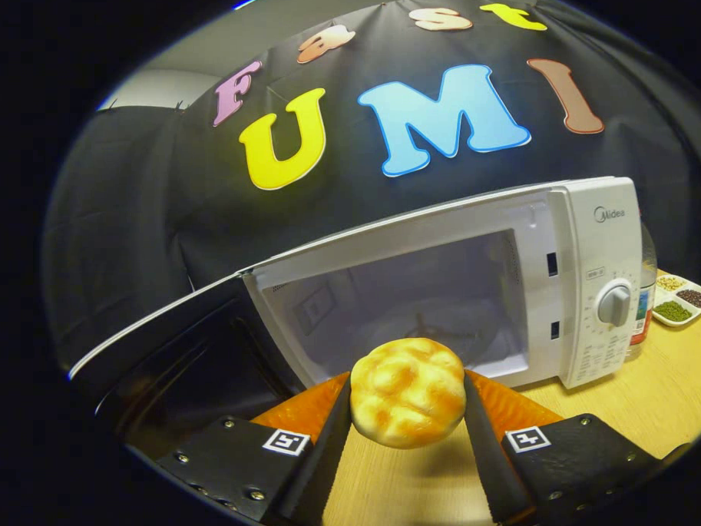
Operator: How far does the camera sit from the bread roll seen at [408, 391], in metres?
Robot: It's 0.10 metres away.
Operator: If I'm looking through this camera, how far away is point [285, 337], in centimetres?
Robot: That's 27 centimetres.
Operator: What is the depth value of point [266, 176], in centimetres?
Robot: Approximately 67 centimetres.
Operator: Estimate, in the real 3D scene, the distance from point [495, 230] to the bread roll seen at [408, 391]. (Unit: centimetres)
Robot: About 15 centimetres, straight-line.
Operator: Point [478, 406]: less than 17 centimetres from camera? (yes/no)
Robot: Yes.
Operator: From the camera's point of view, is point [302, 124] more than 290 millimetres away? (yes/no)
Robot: Yes.
